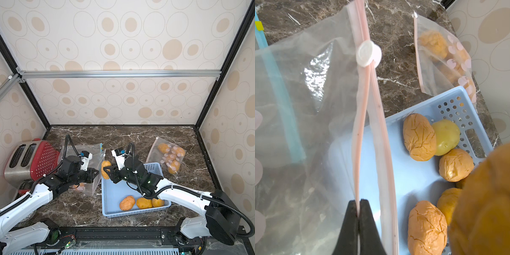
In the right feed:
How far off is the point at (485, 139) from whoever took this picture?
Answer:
The point at (485, 139) is at a depth of 13.9 inches.
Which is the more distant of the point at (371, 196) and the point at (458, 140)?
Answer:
Measured from the camera, the farther of the point at (371, 196) and the point at (458, 140) is the point at (458, 140).
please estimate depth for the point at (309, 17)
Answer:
The distance between the lens and the point at (309, 17) is 10.2 inches.
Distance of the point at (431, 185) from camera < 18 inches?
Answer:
yes
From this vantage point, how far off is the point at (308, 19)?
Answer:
Relative to the camera, the point at (308, 19) sits at a depth of 10.1 inches.
